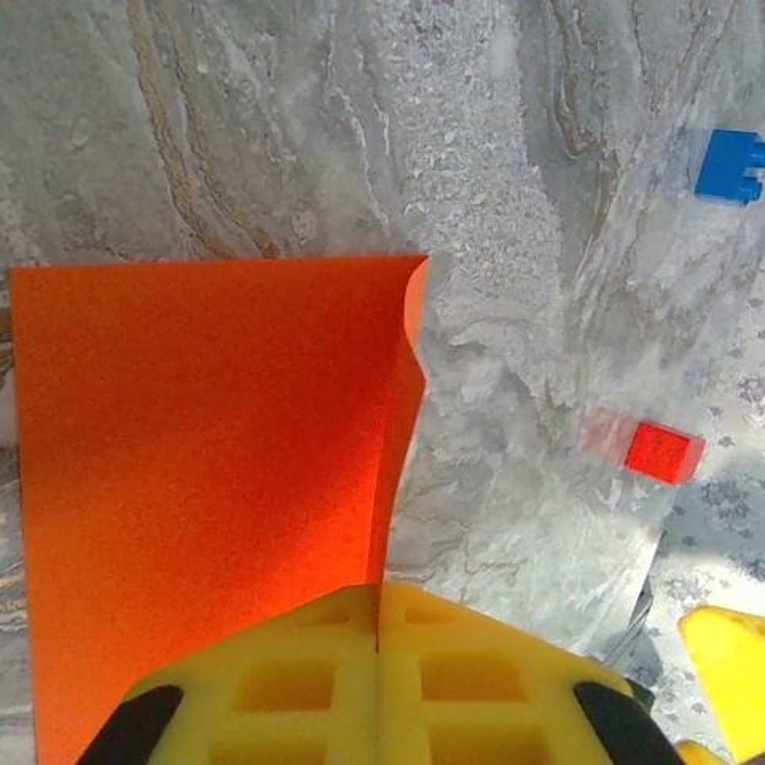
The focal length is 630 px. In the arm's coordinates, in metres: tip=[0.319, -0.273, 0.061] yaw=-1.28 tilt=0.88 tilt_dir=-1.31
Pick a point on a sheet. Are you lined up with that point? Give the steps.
Sheet: pixel (196, 478)
Going straight down, the gripper lands at: (198, 505)
Offset right in the picture ≈ 0.001 m
Offset up in the picture ≈ 0.006 m
Picture right, in the arm's axes = (cos(yaw), sin(yaw)) = (cos(-1.28), sin(-1.28)) = (0.287, -0.958)
Picture up, in the arm's axes = (-sin(yaw), cos(yaw)) = (0.958, 0.287)
Move = offset right * picture right + offset up * picture up = 0.001 * (0.287, -0.958) + 0.006 * (0.958, 0.287) = (0.006, 0.001) m
Target = tip + move = (0.319, -0.273) + (0.006, 0.001) = (0.325, -0.272) m
Length of the move = sqrt(0.006^2 + 0.001^2) = 0.006 m
Lined up (within 0.02 m)? 0.006 < 0.02, so yes
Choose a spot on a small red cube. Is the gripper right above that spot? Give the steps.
Small red cube: pixel (663, 453)
Going straight down, the gripper lands at: (198, 505)
Offset right in the picture ≈ 0.300 m
Offset up in the picture ≈ -0.132 m, after correcting for the viewing angle (in raw pixels, the point is above the landing spot)
Picture right, in the arm's axes = (cos(yaw), sin(yaw)) = (cos(-1.28), sin(-1.28)) = (0.287, -0.958)
Picture up, in the arm's axes = (-sin(yaw), cos(yaw)) = (0.958, 0.287)
Move = offset right * picture right + offset up * picture up = 0.300 * (0.287, -0.958) + (-0.132) * (0.958, 0.287) = (-0.040, -0.325) m
Target = tip + move = (0.319, -0.273) + (-0.040, -0.325) = (0.279, -0.598) m
Length of the move = sqrt((-0.040)^2 + (-0.325)^2) = 0.327 m
Lined up (within 0.02 m)? 0.327 >= 0.02, so no
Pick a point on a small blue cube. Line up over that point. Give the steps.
Small blue cube: pixel (732, 164)
Going straight down, the gripper lands at: (198, 505)
Offset right in the picture ≈ 0.306 m
Offset up in the picture ≈ 0.031 m
Picture right, in the arm's axes = (cos(yaw), sin(yaw)) = (cos(-1.28), sin(-1.28)) = (0.287, -0.958)
Picture up, in the arm's axes = (-sin(yaw), cos(yaw)) = (0.958, 0.287)
Move = offset right * picture right + offset up * picture up = 0.306 * (0.287, -0.958) + 0.031 * (0.958, 0.287) = (0.118, -0.284) m
Target = tip + move = (0.319, -0.273) + (0.118, -0.284) = (0.437, -0.557) m
Length of the move = sqrt(0.118^2 + (-0.284)^2) = 0.308 m
Lined up already (within 0.02 m)? 0.308 >= 0.02, so no
